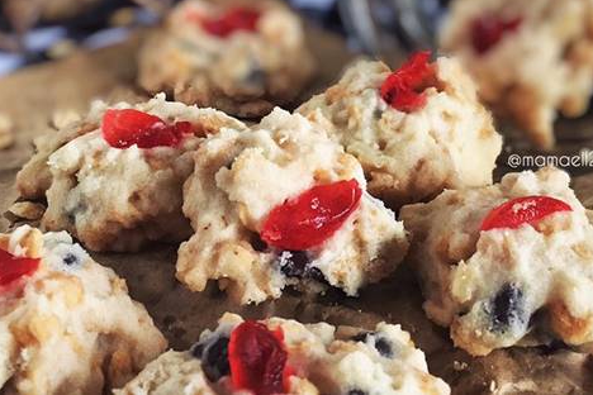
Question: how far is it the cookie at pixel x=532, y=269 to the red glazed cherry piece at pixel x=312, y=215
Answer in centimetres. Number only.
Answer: 3.9

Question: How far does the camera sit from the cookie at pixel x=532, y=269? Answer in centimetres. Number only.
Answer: 29.6

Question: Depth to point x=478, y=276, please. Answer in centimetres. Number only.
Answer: 29.6

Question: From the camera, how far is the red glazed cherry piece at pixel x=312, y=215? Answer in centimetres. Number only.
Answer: 29.3

